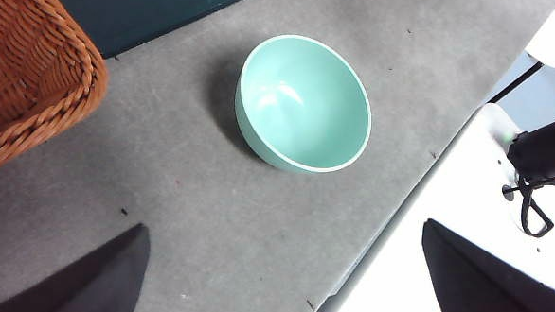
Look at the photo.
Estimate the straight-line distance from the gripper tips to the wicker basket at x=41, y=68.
Approximately 23.7 centimetres
